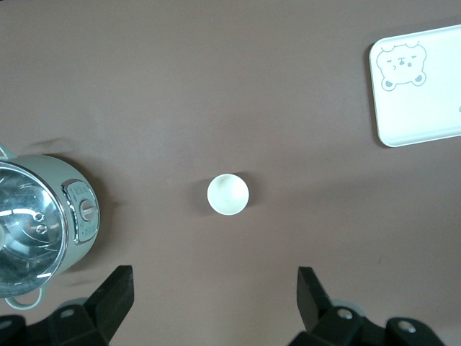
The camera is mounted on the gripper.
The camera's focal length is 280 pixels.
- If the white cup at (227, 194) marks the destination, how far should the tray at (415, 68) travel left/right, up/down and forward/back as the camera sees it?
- left: 386 millimetres, then down: 261 millimetres, then forward: 23 millimetres
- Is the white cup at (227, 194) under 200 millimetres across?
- yes
